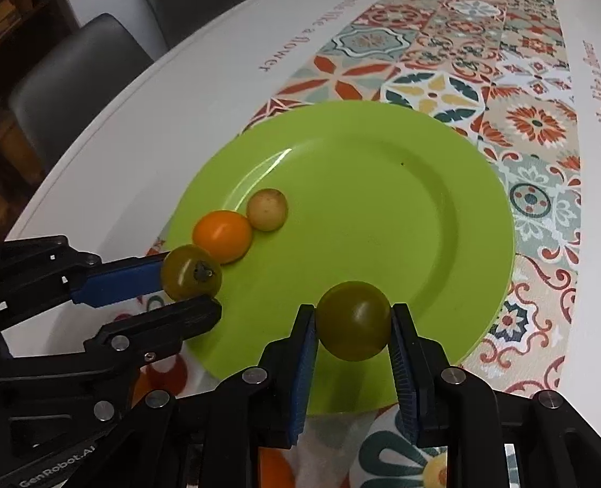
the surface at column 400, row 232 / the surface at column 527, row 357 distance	11 cm.
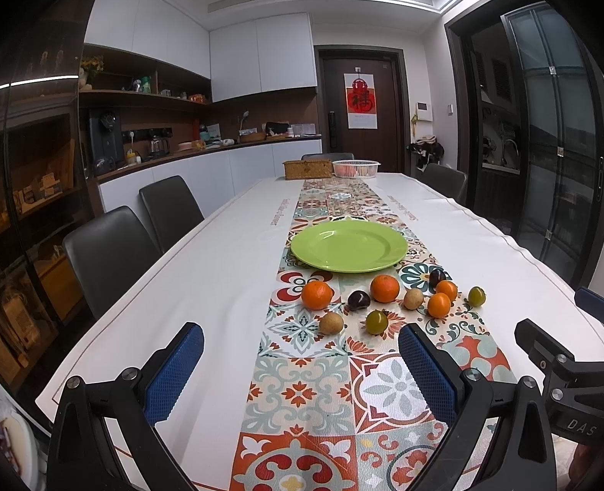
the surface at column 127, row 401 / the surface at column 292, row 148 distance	225 cm.
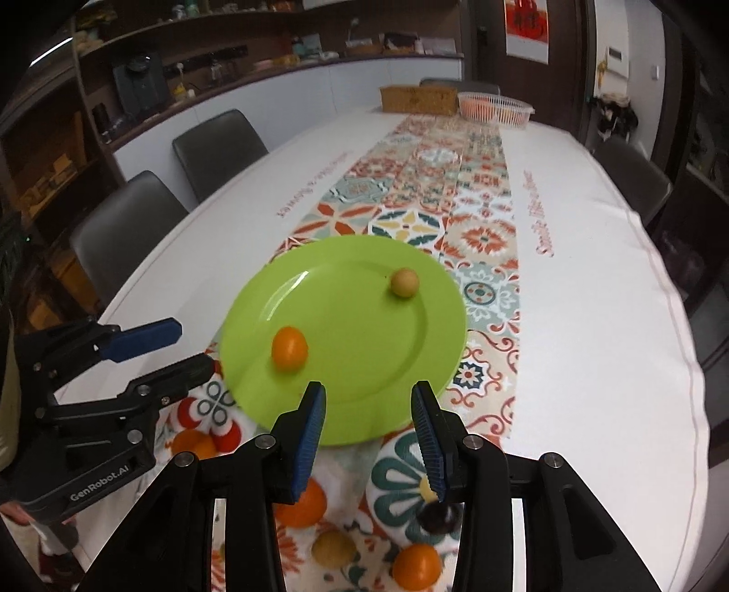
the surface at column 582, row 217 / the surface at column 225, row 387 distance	53 cm.
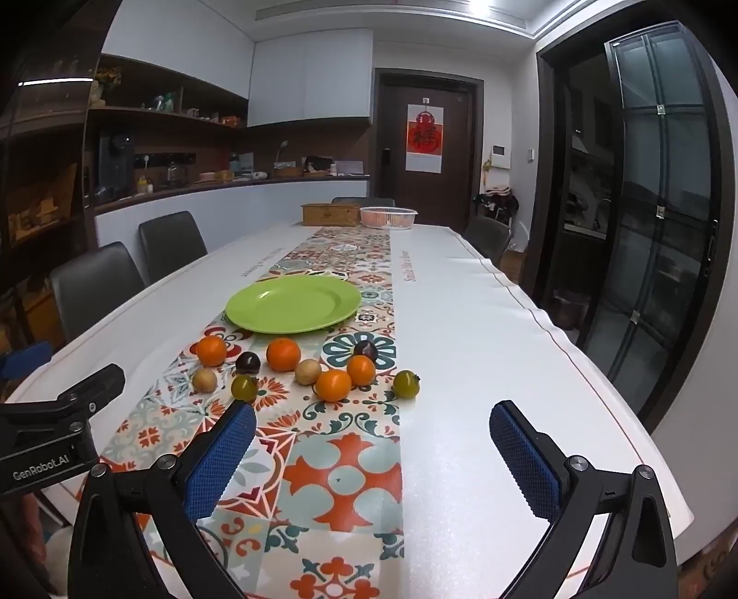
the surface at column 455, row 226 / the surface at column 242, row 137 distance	219 cm.
